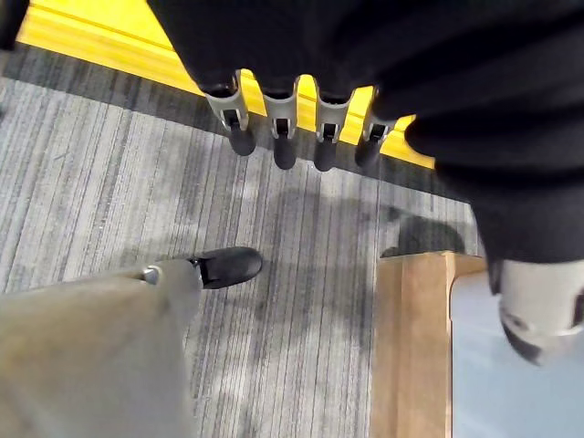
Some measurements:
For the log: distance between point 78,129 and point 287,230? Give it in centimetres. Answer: ~42.7 centimetres
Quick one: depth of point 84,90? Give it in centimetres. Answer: ~53.6 centimetres
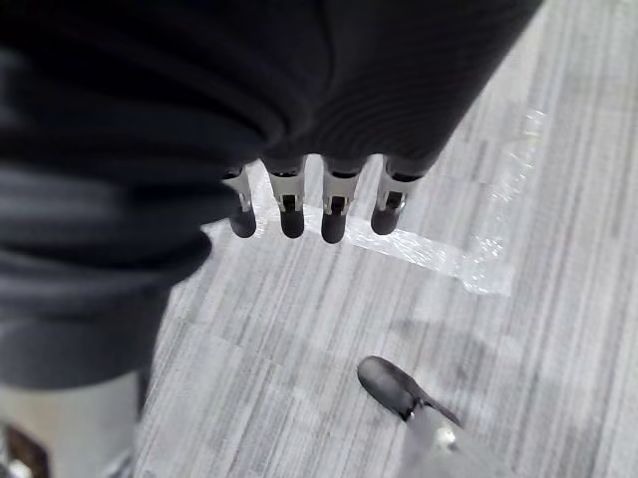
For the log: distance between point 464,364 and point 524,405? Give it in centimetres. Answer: ~10.5 centimetres
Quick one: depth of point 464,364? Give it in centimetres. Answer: ~55.2 centimetres
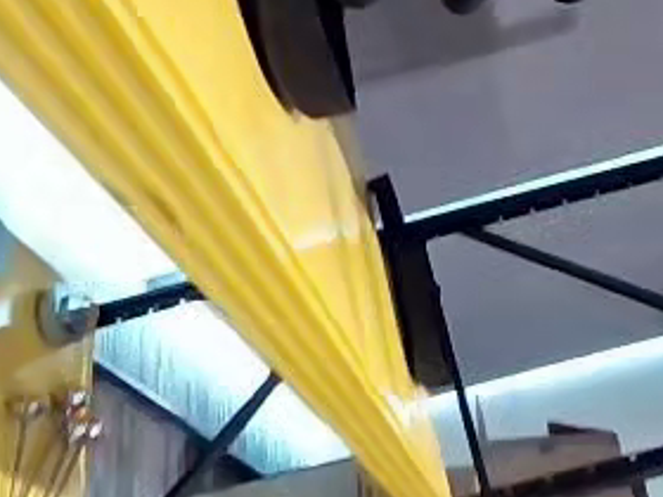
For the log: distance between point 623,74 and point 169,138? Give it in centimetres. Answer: ~122.5 centimetres
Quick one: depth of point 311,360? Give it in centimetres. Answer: ~46.8 centimetres
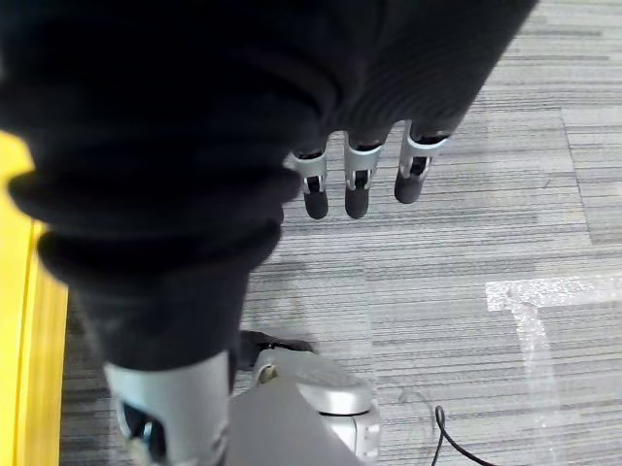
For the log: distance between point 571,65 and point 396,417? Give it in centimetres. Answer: ~84.1 centimetres
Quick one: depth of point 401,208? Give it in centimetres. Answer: ~62.2 centimetres
